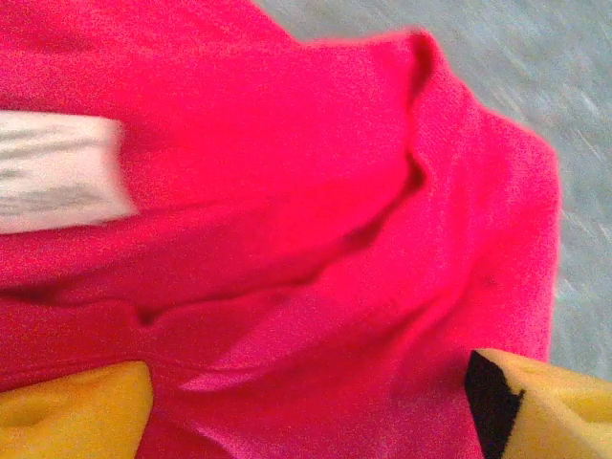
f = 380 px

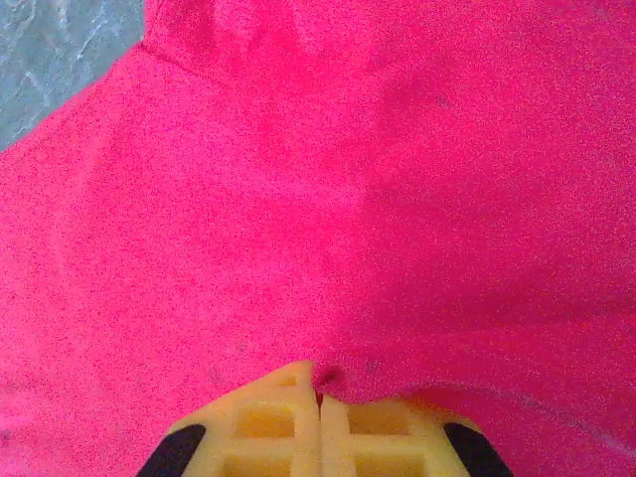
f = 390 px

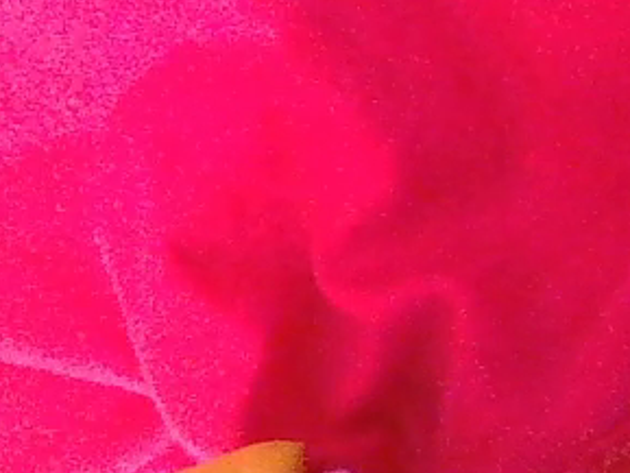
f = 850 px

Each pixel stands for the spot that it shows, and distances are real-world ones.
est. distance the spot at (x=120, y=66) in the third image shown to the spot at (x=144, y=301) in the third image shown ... 28 millimeters.
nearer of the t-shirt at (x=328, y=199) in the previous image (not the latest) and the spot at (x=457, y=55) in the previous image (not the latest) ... The spot at (x=457, y=55) in the previous image (not the latest).
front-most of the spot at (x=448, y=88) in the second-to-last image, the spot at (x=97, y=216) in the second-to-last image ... The spot at (x=448, y=88) in the second-to-last image.
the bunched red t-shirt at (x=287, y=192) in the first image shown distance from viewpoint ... 109 millimeters.
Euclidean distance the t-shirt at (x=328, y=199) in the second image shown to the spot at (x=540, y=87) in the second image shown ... 70 millimeters.
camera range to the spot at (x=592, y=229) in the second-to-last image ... 105 millimeters.
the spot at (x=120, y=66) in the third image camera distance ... 104 millimeters.
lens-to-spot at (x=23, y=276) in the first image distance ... 89 millimeters.
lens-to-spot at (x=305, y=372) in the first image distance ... 104 millimeters.
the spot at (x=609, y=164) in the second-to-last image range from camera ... 101 millimeters.
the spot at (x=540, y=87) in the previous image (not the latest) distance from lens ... 105 millimeters.
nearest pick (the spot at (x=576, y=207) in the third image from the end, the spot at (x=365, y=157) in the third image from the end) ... The spot at (x=365, y=157) in the third image from the end.
